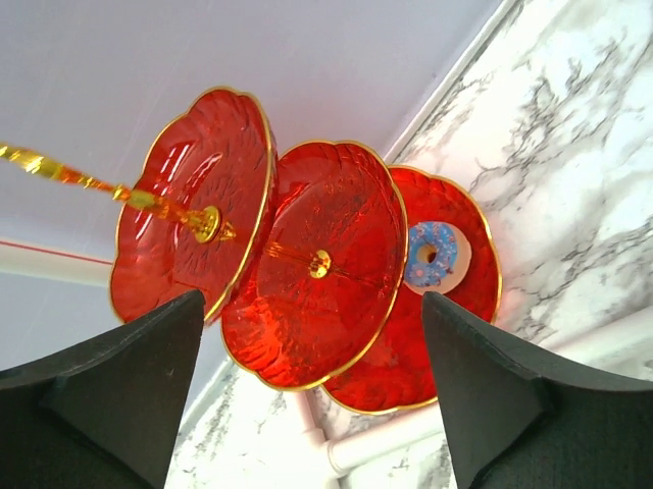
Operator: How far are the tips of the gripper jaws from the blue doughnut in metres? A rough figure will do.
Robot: That's about 0.22 metres.
